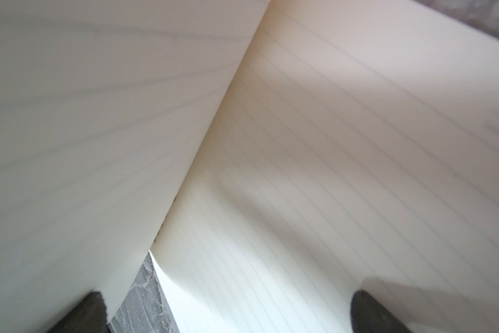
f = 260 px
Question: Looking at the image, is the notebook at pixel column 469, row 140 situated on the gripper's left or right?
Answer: That's right.

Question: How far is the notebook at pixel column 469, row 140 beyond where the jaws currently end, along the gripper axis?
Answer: About 8 mm along the axis.

